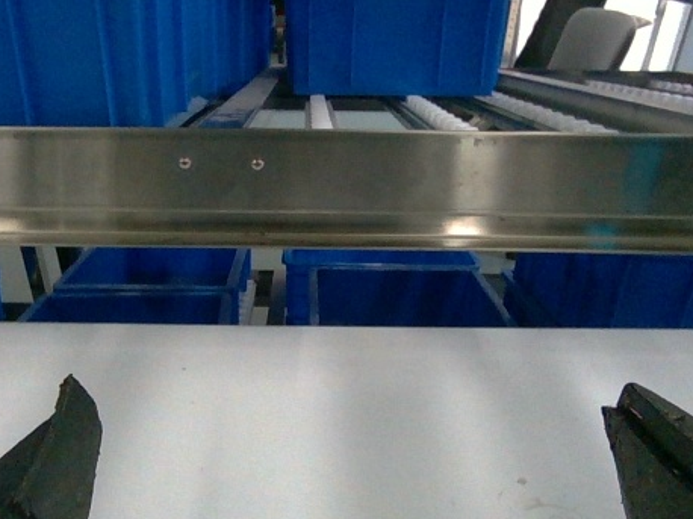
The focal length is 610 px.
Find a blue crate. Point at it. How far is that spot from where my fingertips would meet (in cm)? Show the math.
Where the fingertips would meet: pixel (356, 414), depth ≈ 10.0 cm
Blue crate: pixel (353, 46), depth ≈ 92.0 cm
Ahead = object depth − fingertip depth = 92.0 − 10.0 = 82.0 cm
Right of the fingertips ≈ 6.6 cm
Down from the fingertips ≈ -37.1 cm
Distance = √(ahead² + right² + down²) = √(82.0² + 6.6² + (-37.1)²) = 90.2 cm
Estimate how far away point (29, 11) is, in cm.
45.0
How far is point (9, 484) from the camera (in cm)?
7.9
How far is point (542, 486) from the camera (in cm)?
41.0
